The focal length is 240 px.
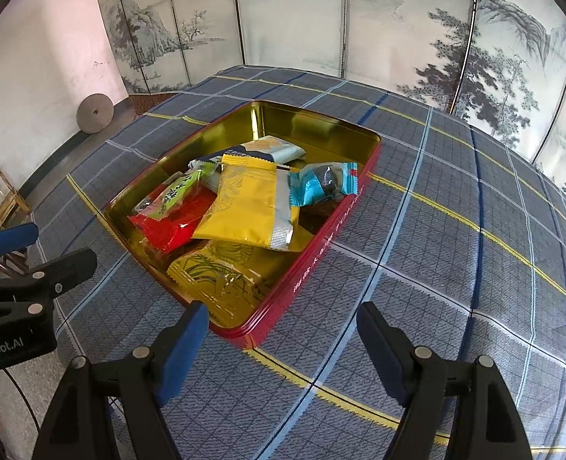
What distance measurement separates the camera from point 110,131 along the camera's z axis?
1863 millimetres

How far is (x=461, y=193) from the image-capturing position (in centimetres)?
24.2

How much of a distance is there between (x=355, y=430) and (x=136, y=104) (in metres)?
2.44

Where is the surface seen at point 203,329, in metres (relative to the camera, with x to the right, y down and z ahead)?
(-0.035, 0.044, 0.096)

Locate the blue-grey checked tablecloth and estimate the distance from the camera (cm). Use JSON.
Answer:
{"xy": [442, 264], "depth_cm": 18.5}

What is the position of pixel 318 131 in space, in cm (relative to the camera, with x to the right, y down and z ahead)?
(4.2, -11.8, 26.9)

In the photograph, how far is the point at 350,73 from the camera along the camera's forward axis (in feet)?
2.79

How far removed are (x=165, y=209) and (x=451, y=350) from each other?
252 millimetres

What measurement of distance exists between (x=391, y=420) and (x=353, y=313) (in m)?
0.09

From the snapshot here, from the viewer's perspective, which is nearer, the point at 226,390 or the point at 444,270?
the point at 226,390

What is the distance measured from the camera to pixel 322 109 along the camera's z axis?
36.5 centimetres

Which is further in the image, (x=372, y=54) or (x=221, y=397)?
(x=372, y=54)

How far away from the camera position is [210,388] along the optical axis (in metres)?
0.13

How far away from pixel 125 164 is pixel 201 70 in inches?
48.47

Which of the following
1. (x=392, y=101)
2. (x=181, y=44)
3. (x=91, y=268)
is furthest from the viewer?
(x=181, y=44)

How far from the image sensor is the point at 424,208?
22.7 cm

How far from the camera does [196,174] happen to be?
7.53 inches

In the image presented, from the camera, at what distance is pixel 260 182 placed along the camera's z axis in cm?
17.4
